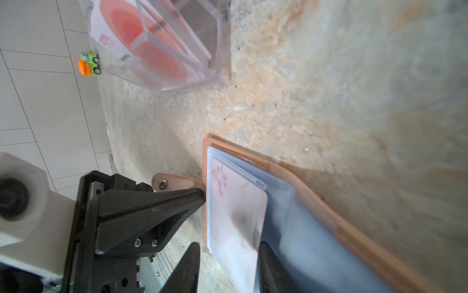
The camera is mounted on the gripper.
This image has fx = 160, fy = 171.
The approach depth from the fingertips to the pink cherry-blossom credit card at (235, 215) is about 2.7 cm.
